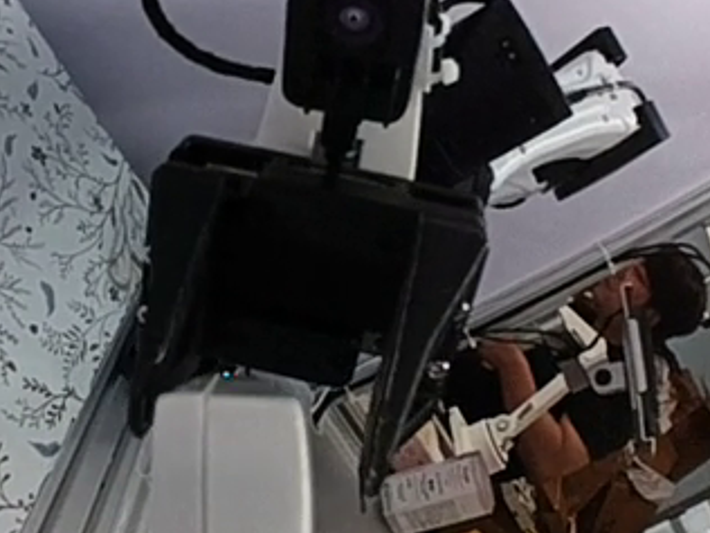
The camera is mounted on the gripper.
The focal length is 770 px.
For the spot at column 219, row 16 and the spot at column 39, row 223, which is farther from the camera? Reply in plain English.
Given the spot at column 219, row 16 and the spot at column 39, row 223, the farther one from the lens is the spot at column 219, row 16.
Who is nearer to the camera, the spot at column 25, row 187 or the spot at column 475, row 140? Reply in plain English.
Comparing the spot at column 25, row 187 with the spot at column 475, row 140, the nearer to the camera is the spot at column 475, row 140.
what is distance of the spot at column 441, row 349 to the camera
[cm] Reply in plain English.
From the look of it, the spot at column 441, row 349 is 21.8 centimetres from the camera.
Checking: how far is the spot at column 553, row 329 from my camera right now in cm? Reply in plain English.
From where the picture was taken, the spot at column 553, row 329 is about 88.7 centimetres away.
What's the distance to the spot at column 261, row 196 from the camera position in cm? Reply in plain English.
The estimated depth of the spot at column 261, row 196 from the camera is 22.6 centimetres.
What's the as-the-crow-flies distance from the spot at column 25, row 187 to the spot at column 219, row 16 in cm? Reply in plain English.
The estimated distance from the spot at column 219, row 16 to the spot at column 25, row 187 is 28.3 centimetres.
How far are the spot at column 261, row 196 and the spot at column 441, row 349 from each other in cm? Reply in plain English.
Taking depth into account, the spot at column 261, row 196 and the spot at column 441, row 349 are 6.9 centimetres apart.
